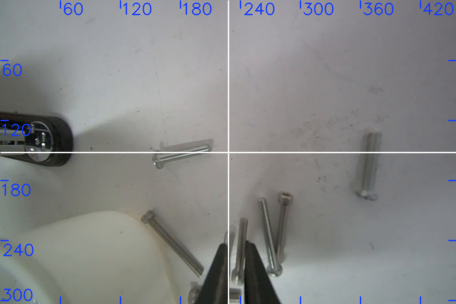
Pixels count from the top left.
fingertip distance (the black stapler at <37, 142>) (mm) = 161
